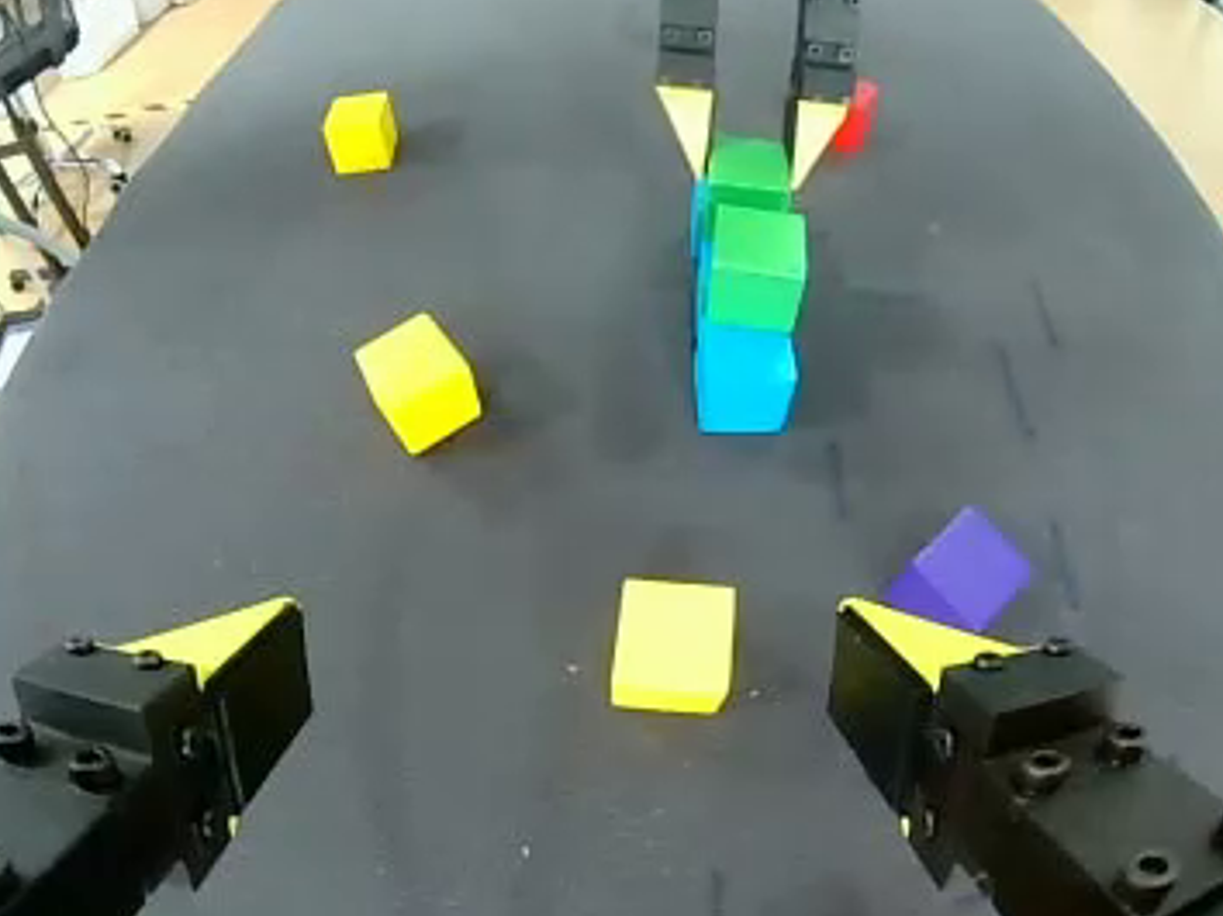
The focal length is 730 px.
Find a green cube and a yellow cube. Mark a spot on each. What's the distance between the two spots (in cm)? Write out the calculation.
Green cube: pixel (754, 267), depth ≈ 22.3 cm
Yellow cube: pixel (416, 371), depth ≈ 23.7 cm
Offset in the image plane ≈ 11.4 cm
Depth offset = 23.7 − 22.3 = 1.4 cm
Distance = √(offset in the image plane² + depth offset²) = √(11.4² + 1.4²) = 11.5 cm
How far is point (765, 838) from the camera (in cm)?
16.7
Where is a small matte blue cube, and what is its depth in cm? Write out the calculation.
Pixel: (747, 364)
Edges: (696, 376), (796, 376)
Apparent size = 796 − 696 = 100 px
Physical size ≈ 3.3 cm
Distance = focal length × physical size ÷ apparent size = 730 × 3.3 ÷ 100 = 24.1 cm
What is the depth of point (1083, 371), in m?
0.264
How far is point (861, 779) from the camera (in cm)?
17.5
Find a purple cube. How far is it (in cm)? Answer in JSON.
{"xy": [969, 572], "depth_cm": 18.4}
